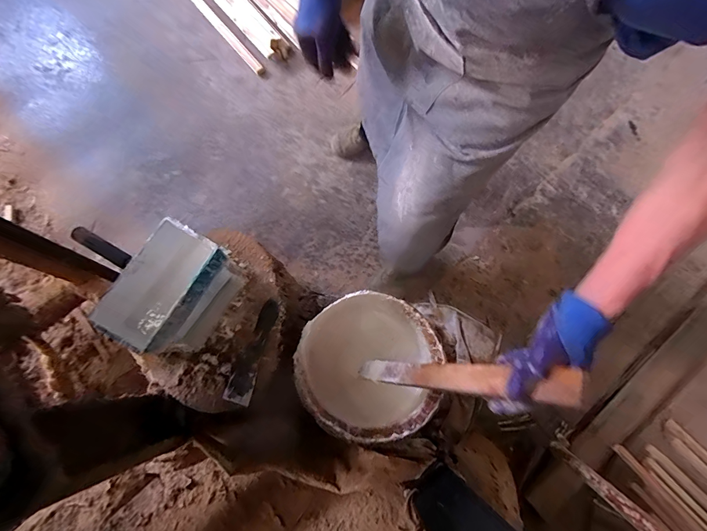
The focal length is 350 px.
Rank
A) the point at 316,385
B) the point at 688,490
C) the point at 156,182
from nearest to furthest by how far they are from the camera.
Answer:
the point at 316,385 → the point at 688,490 → the point at 156,182

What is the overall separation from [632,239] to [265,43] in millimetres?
1481

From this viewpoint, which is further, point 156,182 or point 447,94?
point 156,182

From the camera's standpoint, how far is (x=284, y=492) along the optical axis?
0.988 m

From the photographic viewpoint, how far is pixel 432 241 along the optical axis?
28.56 inches

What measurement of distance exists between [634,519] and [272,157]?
1367 mm

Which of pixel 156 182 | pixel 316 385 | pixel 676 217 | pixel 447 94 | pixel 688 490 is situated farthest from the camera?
pixel 156 182

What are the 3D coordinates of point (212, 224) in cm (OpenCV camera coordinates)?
(-49.8, -14.4, 122.6)

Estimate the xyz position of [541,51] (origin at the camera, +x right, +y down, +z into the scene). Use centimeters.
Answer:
(21.2, -24.0, 39.1)

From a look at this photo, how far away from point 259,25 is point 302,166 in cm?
62.2

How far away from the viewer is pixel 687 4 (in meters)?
0.206

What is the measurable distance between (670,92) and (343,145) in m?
1.341

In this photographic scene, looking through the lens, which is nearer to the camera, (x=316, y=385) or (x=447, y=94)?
(x=447, y=94)

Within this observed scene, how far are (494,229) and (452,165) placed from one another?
2.441ft

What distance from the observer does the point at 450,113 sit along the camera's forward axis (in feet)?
1.686

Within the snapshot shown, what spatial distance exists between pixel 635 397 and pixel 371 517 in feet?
2.761

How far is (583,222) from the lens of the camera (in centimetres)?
124.2

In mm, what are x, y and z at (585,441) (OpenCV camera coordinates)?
(673, 509, 1009)

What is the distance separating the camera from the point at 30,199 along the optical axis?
126.0cm

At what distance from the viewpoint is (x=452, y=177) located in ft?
1.856

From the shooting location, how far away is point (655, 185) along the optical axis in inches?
14.22

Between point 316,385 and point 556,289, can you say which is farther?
point 556,289

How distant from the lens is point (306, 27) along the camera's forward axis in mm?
507
